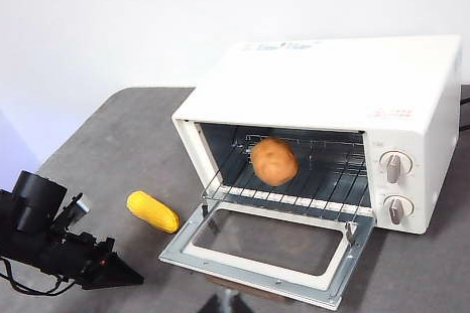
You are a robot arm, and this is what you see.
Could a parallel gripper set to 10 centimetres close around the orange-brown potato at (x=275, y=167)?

yes

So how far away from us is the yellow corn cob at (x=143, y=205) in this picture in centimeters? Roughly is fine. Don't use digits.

eighty-two centimetres

